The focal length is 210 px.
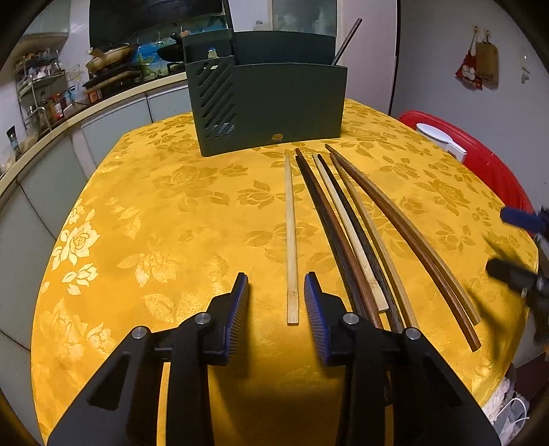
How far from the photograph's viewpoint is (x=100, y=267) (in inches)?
5.37

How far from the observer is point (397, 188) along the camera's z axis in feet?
0.67

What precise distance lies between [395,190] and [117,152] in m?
0.47

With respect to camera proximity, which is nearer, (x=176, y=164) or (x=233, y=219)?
(x=233, y=219)

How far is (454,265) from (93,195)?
428 mm

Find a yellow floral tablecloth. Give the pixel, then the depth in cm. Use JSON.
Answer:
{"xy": [144, 206], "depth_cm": 19.0}

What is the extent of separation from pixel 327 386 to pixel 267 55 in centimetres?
34.1

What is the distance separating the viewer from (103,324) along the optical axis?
10.2cm

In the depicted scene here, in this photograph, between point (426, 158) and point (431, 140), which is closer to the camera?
point (426, 158)

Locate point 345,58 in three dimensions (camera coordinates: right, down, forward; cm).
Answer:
(27.1, -64.7, 58.3)

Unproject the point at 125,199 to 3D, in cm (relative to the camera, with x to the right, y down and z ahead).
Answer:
(-17.4, -3.3, 20.2)

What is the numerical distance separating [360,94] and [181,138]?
77.9 cm

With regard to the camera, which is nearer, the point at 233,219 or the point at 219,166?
the point at 233,219

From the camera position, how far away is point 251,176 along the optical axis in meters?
0.22

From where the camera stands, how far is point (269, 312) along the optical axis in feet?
0.39

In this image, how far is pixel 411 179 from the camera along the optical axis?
0.713 feet

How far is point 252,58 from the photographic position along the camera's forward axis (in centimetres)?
21.2

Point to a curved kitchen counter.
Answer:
[103, 103]

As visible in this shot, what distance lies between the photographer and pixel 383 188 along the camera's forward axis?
7.94 inches
